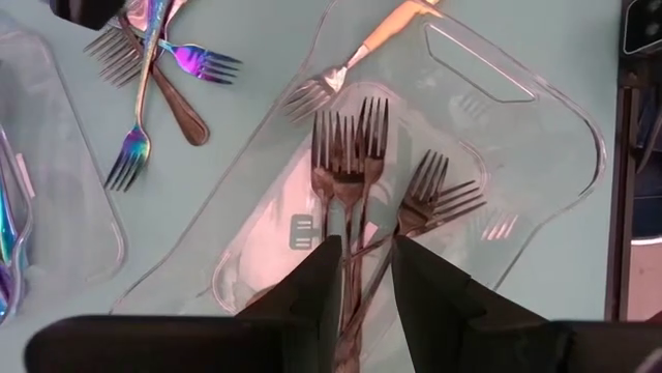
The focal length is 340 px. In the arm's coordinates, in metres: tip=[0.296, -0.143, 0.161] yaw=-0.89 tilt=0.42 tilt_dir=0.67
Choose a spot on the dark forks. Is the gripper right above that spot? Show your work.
Dark forks: at (352, 155)
Going straight down, the gripper lands at: (346, 228)
Gap right in the picture: about 0.005 m
Gap up in the picture: about 0.059 m
Picture right, in the arm's axes = (cos(yaw), sin(yaw)) = (cos(-0.89), sin(-0.89)) = (0.629, -0.777)
Picture up, in the arm's axes = (-sin(yaw), cos(yaw)) = (0.777, 0.629)
Move = gap right * picture right + gap up * picture up = 0.005 * (0.629, -0.777) + 0.059 * (0.777, 0.629) = (0.049, 0.033) m
New position = tip + move = (0.296, -0.143) + (0.049, 0.033) = (0.345, -0.110) m
Distance to move = sqrt(0.049^2 + 0.033^2) = 0.059 m
Lined up (within 0.02 m)? 0.059 >= 0.02, so no
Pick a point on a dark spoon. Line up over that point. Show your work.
Dark spoon: at (182, 114)
Going straight down, the gripper lands at: (346, 228)
Gap right in the picture: about -0.139 m
Gap up in the picture: about 0.097 m
Picture right, in the arm's axes = (cos(yaw), sin(yaw)) = (cos(-0.89), sin(-0.89)) = (0.629, -0.777)
Picture up, in the arm's axes = (-sin(yaw), cos(yaw)) = (0.777, 0.629)
Move = gap right * picture right + gap up * picture up = -0.139 * (0.629, -0.777) + 0.097 * (0.777, 0.629) = (-0.012, 0.169) m
New position = tip + move = (0.296, -0.143) + (-0.012, 0.169) = (0.284, 0.026) m
Distance to move = sqrt((-0.012)^2 + 0.169^2) = 0.169 m
Lined up already (within 0.02 m)? 0.169 >= 0.02, so no
